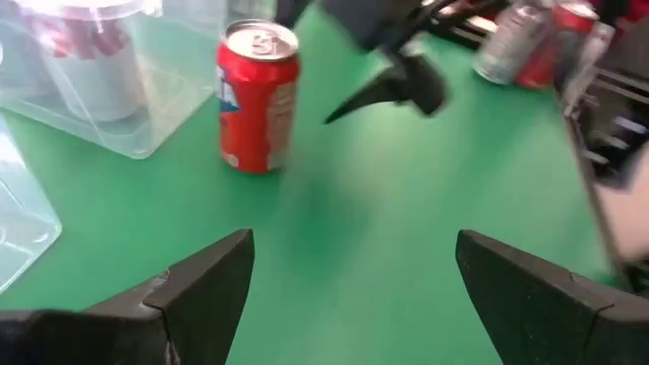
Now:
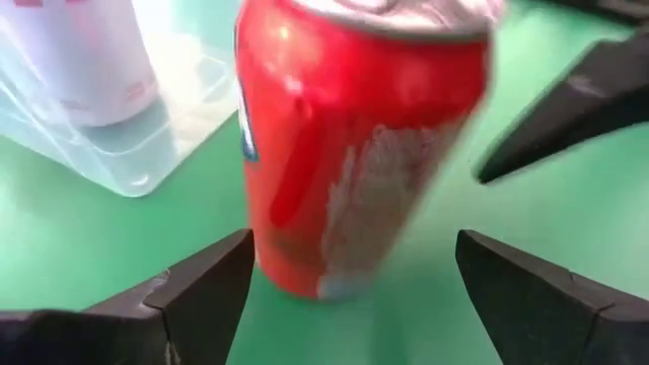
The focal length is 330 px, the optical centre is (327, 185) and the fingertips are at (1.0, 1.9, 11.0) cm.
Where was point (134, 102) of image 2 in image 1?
[130, 107]
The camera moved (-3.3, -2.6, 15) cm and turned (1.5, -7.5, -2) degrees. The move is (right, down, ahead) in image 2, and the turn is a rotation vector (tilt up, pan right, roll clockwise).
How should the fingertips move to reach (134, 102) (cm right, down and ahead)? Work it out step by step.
Same point in image 1: (130, 107)
Lens distortion: small
Without the rotation = (130, 107) rotated by (-1.5, 7.5, 2) degrees = (188, 115)
Parallax in x = 188 − 134 = 54 px
Pixels from centre = 188 − 327 = -139 px
Depth = (focal length × move right − pixels from centre × move ahead) ÷ parallax = (330 × (-3.3) − (-139) × 15) ÷ 54 = (-1089 − (-2085)) ÷ 54 = 996 ÷ 54 = 18.4 cm
Right of the camera = (x − centre x) × depth ÷ focal length = (134 − 327) × 18.4 ÷ 330 = -10.8 cm
Down from the camera = (y − centre y) × depth ÷ focal length = (102 − 185) × 18.4 ÷ 330 = -4.6 cm
Offset = (right, down, depth) − fingertips = (-10.8, -4.6, 18.4) − (1.0, 1.9, 11.0) = (-11.8, -6.5, 7.4) cm
Would closing now pinch that exact spot? no
